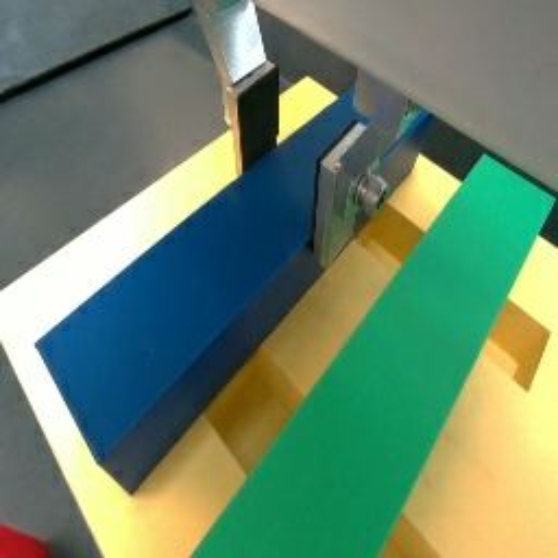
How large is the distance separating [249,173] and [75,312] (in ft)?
0.25

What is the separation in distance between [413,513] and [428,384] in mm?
38

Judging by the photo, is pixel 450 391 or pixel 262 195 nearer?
pixel 450 391

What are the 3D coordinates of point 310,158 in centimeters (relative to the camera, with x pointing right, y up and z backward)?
(1.6, 3.9, -14.7)

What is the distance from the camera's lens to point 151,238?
0.18 meters

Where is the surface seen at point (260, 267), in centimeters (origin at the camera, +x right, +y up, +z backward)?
(-0.4, 0.3, -11.9)

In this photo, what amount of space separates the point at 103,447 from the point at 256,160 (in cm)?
10.5

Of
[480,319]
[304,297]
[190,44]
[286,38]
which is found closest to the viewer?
[480,319]

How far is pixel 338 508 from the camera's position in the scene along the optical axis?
0.10 metres

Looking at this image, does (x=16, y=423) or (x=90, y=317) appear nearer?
(x=90, y=317)

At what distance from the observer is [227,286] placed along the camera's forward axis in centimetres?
11.5

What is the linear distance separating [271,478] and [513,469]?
0.326ft

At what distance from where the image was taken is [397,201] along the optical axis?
199 millimetres

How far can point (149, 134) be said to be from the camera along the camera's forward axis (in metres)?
0.30

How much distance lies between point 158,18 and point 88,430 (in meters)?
0.40

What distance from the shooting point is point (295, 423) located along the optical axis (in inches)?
4.19

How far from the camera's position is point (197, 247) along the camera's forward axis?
0.12m

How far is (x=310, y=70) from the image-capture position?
34.3 cm

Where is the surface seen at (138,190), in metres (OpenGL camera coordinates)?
(-0.107, 0.053, -0.270)

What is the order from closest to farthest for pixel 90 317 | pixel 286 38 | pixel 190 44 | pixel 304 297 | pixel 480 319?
pixel 90 317, pixel 480 319, pixel 304 297, pixel 286 38, pixel 190 44

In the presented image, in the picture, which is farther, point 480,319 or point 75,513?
point 75,513

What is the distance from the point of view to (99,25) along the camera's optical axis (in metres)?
0.35

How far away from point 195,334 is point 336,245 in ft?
0.19
